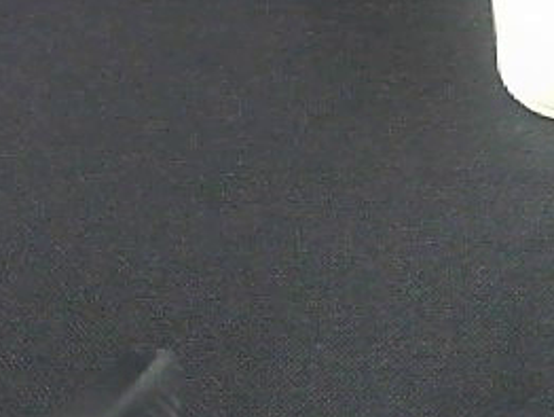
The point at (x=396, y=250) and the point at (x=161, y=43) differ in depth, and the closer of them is the point at (x=396, y=250).
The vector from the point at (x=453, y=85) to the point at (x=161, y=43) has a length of 13.4 cm.
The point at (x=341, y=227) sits 42.2 cm from the camera.
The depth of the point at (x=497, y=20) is 44.4 cm.
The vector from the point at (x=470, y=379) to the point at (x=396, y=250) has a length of 6.1 cm.
